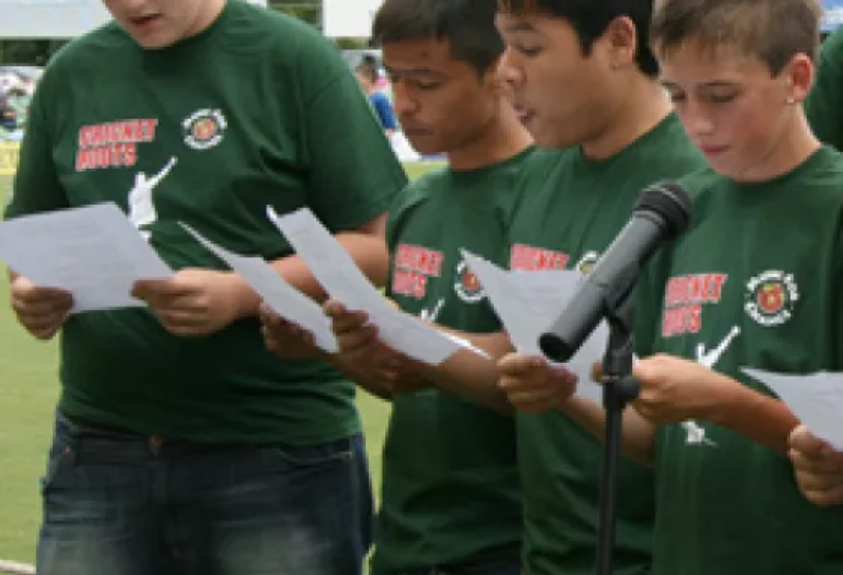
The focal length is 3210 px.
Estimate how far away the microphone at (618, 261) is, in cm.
358.4
